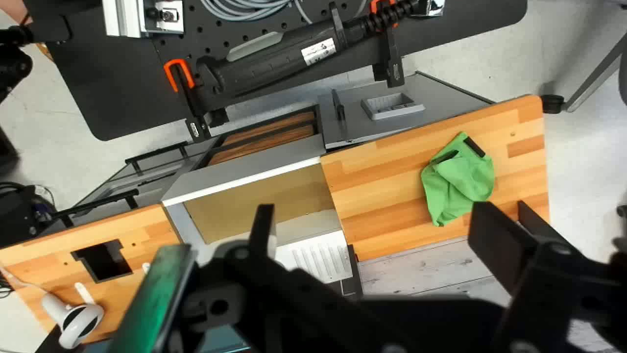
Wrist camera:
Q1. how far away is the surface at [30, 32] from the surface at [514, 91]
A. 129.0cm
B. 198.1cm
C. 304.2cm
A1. A

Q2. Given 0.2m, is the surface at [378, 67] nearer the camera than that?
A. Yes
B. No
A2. B

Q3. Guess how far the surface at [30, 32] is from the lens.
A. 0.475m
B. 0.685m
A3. A

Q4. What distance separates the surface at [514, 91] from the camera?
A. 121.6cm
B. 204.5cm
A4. A

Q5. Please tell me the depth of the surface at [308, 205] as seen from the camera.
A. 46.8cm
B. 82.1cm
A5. B

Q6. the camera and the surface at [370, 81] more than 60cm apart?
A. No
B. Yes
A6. B

